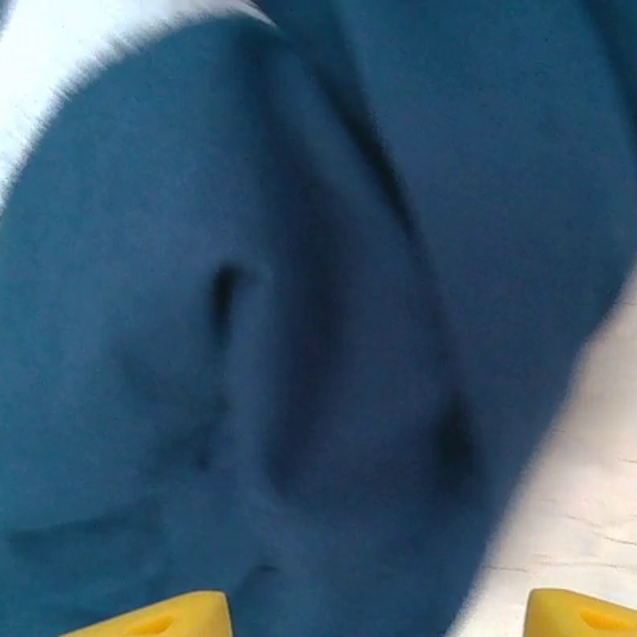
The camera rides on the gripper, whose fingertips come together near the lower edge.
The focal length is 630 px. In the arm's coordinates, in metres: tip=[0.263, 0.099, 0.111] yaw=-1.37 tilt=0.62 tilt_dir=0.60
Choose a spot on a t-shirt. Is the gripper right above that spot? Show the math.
T-shirt: at (300, 236)
Spot straight below the gripper: (458, 540)
Gap right in the picture ≈ -0.038 m
Gap up in the picture ≈ 0.084 m
Picture right, in the arm's axes = (cos(yaw), sin(yaw)) = (cos(-1.37), sin(-1.37)) = (0.199, -0.980)
Picture up, in the arm's axes = (-sin(yaw), cos(yaw)) = (0.980, 0.199)
Move = gap right × picture right + gap up × picture up = -0.038 × (0.199, -0.980) + 0.084 × (0.980, 0.199) = (0.075, 0.054) m
Goal = tip + move = (0.263, 0.099) + (0.075, 0.054) = (0.338, 0.153) m
Length of the move = √(0.075² + 0.054²) = 0.092 m
Lined up (within 0.02 m)? 0.092 ≥ 0.02, so no
